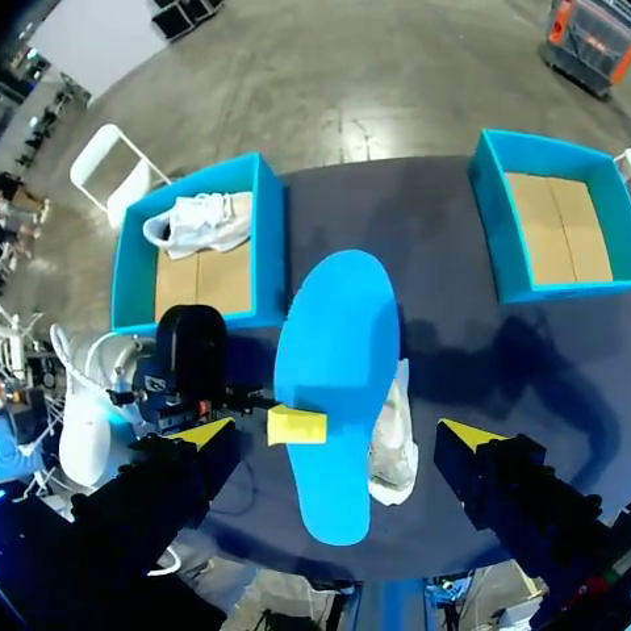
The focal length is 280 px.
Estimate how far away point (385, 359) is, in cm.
18.7
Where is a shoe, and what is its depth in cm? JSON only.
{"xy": [396, 446], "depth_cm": 39.1}
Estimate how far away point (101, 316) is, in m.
1.624
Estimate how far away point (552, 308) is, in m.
0.440
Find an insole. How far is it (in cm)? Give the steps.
Location: (341, 355)
Opposite edges: (274, 385), (383, 404)
Apparent size = √((383 - 274)² + (404 - 385)²) = 111 px
Actual size ≈ 7.9 cm
Distance from the camera = focal length · actual size / apparent size = 280 · 7.9 / 111 = 19.9 cm
